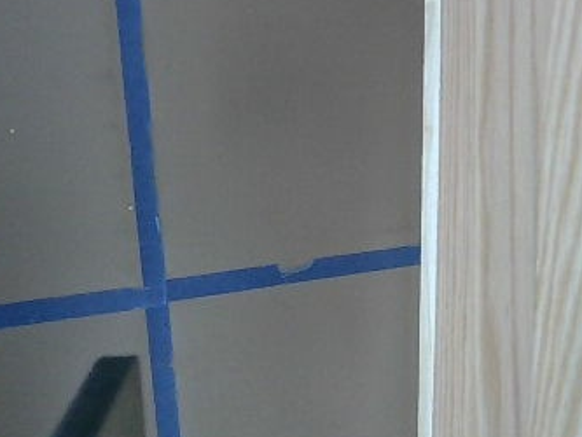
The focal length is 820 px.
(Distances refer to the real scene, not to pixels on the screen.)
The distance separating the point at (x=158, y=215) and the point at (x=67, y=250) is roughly 3.8cm.
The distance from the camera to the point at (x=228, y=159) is 34.2cm.
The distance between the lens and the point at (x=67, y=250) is 33.1cm.
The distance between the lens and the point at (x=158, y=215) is 33.8cm.
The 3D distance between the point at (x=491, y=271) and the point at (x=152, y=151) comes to 14.3cm.
